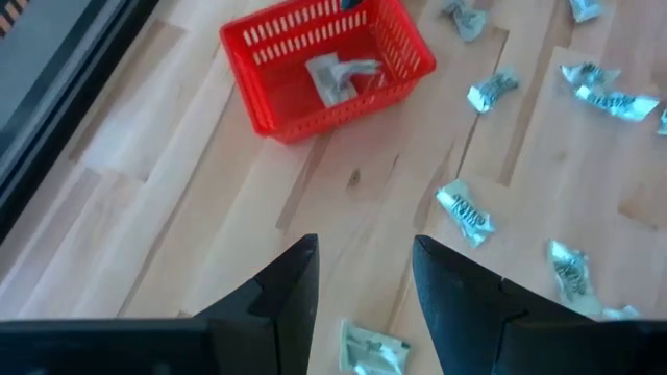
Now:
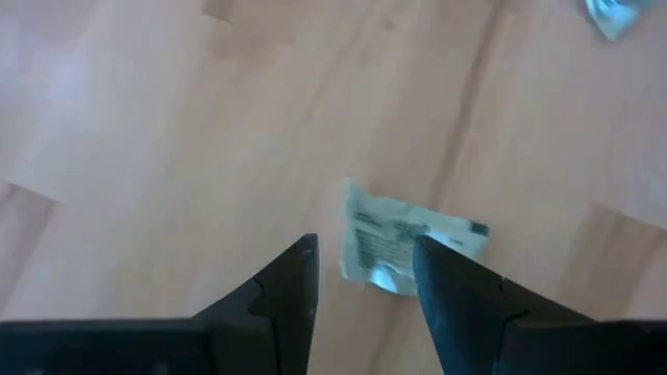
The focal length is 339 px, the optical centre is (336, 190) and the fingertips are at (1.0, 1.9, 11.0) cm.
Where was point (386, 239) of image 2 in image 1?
[362, 349]
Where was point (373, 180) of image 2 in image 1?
[356, 319]
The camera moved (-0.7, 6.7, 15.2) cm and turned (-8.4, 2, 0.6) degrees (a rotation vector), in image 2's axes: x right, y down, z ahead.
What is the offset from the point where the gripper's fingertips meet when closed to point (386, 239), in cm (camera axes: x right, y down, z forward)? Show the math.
In image 1: (362, 349)
Lens distortion: small
Without the rotation = (362, 349) rotated by (8.4, -2, -0.6) degrees = (350, 291)
Parallax in y = 291 - 239 = 52 px
Pixels from centre = 291 - 190 = 101 px
Depth = (focal length * move down - pixels from centre * move ahead) / parallax = (339 * 6.7 - 101 * 15.2) / 52 = (2271.3 - 1535.2) / 52 = 736.1 / 52 = 14.2 cm
Right of the camera = (x - centre x) * depth / focal length = (386 - 336) * 14.2 / 339 = 2.1 cm
Down from the camera = (y - centre y) * depth / focal length = (239 - 190) * 14.2 / 339 = 2.1 cm
From the fingertips = (right, down, depth) - fingertips = (2.1, 2.1, 14.2) - (1.0, 1.9, 11.0) = (1.1, 0.2, 3.2) cm
Would the fingertips close on that exact spot? no
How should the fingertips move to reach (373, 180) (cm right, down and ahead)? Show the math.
In image 1: (356, 319)
Lens distortion: small
Without the rotation = (356, 319) rotated by (8.4, -2, -0.6) degrees = (345, 264)
Parallax in y = 264 - 180 = 84 px
Pixels from centre = 264 - 190 = 74 px
Depth = (focal length * move down - pixels from centre * move ahead) / parallax = (339 * 6.7 - 74 * 15.2) / 84 = (2271.3 - 1124.8) / 84 = 1146.5 / 84 = 13.6 cm
Right of the camera = (x - centre x) * depth / focal length = (373 - 336) * 13.6 / 339 = 1.5 cm
Down from the camera = (y - centre y) * depth / focal length = (180 - 190) * 13.6 / 339 = -0.4 cm
From the fingertips = (right, down, depth) - fingertips = (1.5, -0.4, 13.6) - (1.0, 1.9, 11.0) = (0.5, -2.3, 2.6) cm
Would the fingertips close on that exact spot? no
